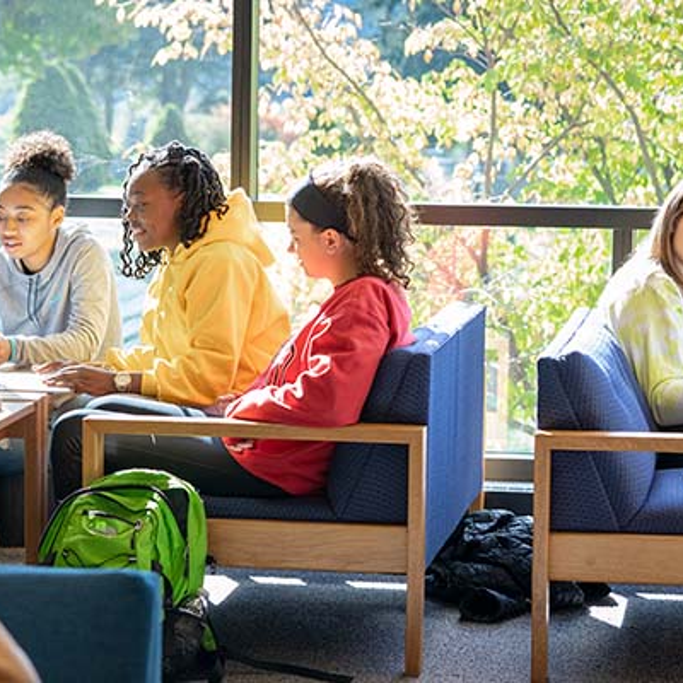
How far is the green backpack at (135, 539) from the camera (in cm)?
403.1
